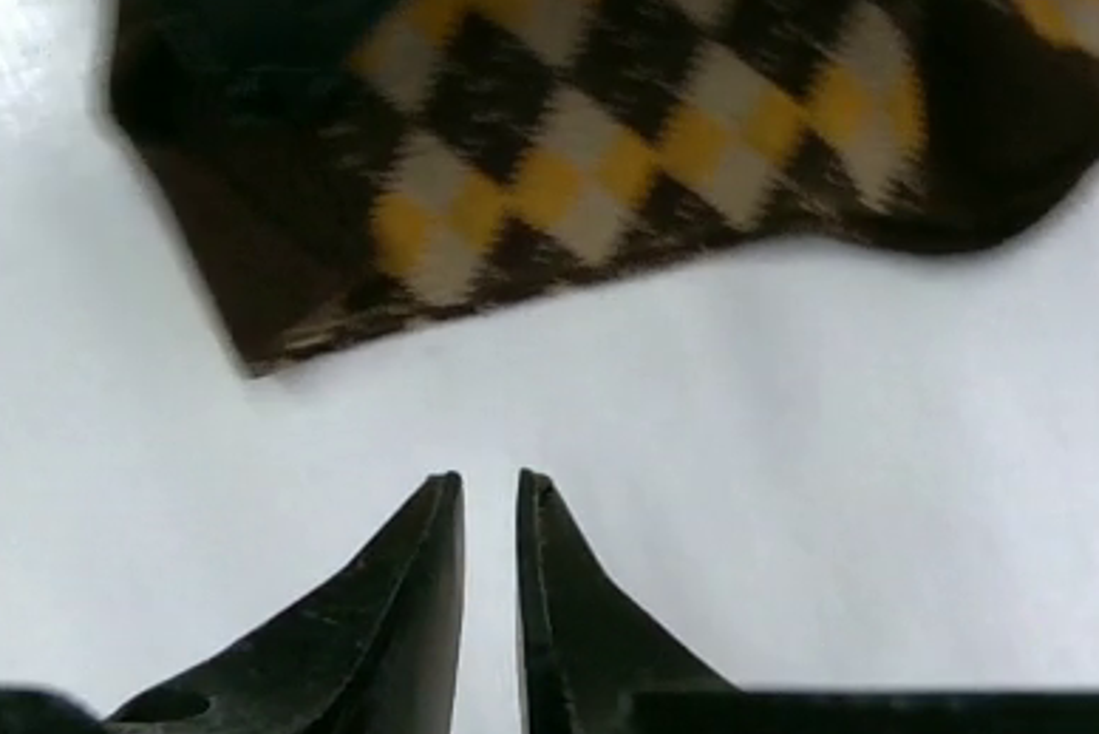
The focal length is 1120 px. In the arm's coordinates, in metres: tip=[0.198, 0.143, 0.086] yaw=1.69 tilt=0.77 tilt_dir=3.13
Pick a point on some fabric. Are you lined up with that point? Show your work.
Fabric: at (848, 18)
Going straight down, the gripper lands at: (457, 414)
Error right in the picture ≈ 0.079 m
Error up in the picture ≈ 0.080 m
Picture right, in the arm's axes = (cos(yaw), sin(yaw)) = (cos(1.69), sin(1.69)) = (-0.119, 0.993)
Picture up, in the arm's axes = (-sin(yaw), cos(yaw)) = (-0.993, -0.119)
Move = error right × picture right + error up × picture up = 0.079 × (-0.119, 0.993) + 0.080 × (-0.993, -0.119) = (-0.089, 0.069) m
New position = tip + move = (0.198, 0.143) + (-0.089, 0.069) = (0.109, 0.212) m
Length of the move = √((-0.089)² + 0.069²) = 0.113 m
Lined up (within 0.02 m)? 0.113 ≥ 0.02, so no
